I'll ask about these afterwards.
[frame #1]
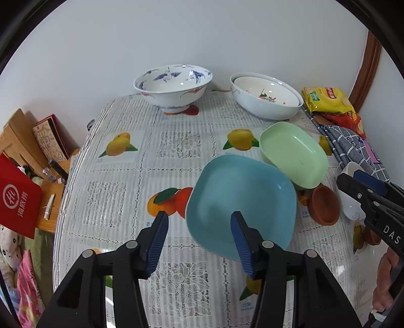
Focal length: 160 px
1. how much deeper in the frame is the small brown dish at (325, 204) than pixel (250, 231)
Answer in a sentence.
The front-to-back separation from pixel (250, 231) back to the small brown dish at (325, 204) is 115 mm.
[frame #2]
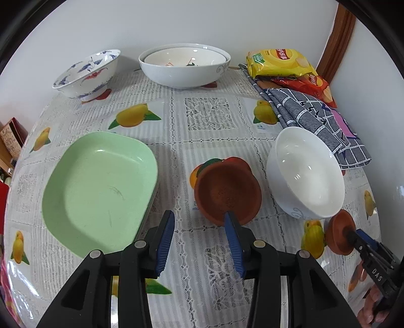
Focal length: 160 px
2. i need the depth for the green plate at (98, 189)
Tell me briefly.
The depth of the green plate at (98, 189) is 159 mm.
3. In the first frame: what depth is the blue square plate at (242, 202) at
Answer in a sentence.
The blue square plate at (242, 202) sits 211 mm from the camera.
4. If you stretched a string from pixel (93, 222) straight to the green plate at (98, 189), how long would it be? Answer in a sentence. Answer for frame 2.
The 3D distance between pixel (93, 222) and the green plate at (98, 189) comes to 41 mm.
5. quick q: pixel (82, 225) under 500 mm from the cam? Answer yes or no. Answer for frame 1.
yes
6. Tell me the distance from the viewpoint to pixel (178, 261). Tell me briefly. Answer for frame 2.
In camera coordinates, pixel (178, 261) has a depth of 144 mm.
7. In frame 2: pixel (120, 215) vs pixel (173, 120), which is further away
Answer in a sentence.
As for pixel (120, 215) and pixel (173, 120), the farther away is pixel (173, 120).
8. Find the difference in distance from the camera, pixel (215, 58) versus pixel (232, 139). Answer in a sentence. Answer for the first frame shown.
Relative to the camera, pixel (215, 58) is deeper than pixel (232, 139) by 60 mm.
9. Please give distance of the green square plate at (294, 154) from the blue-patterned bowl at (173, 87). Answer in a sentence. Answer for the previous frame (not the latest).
Taking depth into account, the green square plate at (294, 154) and the blue-patterned bowl at (173, 87) are 341 mm apart.
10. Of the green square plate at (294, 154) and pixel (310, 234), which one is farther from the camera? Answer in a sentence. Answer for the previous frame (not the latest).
When pixel (310, 234) and the green square plate at (294, 154) are compared by camera distance, the farther is the green square plate at (294, 154).
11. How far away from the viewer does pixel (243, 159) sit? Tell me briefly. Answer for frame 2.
The camera sees pixel (243, 159) at a depth of 209 mm.
